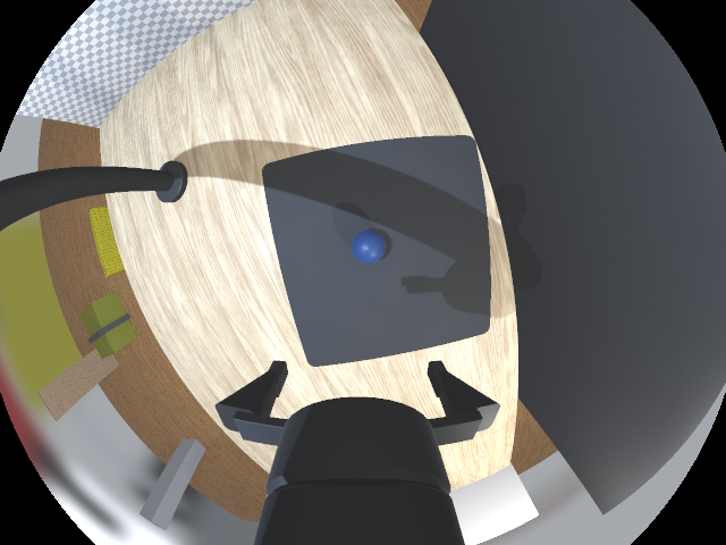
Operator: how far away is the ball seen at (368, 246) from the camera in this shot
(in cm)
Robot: The depth is 36.0 centimeters.
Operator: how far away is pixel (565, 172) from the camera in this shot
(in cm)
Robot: The depth is 38.3 centimeters.
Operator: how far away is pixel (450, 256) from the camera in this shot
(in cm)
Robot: The depth is 42.6 centimeters.
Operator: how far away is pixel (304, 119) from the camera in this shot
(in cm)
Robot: The depth is 35.7 centimeters.
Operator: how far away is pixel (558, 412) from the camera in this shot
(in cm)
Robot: The depth is 61.5 centimeters.
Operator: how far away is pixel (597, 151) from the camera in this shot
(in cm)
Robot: The depth is 26.4 centimeters.
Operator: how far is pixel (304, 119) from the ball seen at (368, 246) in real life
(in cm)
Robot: Looks like 26.0 centimeters.
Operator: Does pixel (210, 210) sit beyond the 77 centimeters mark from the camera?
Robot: No
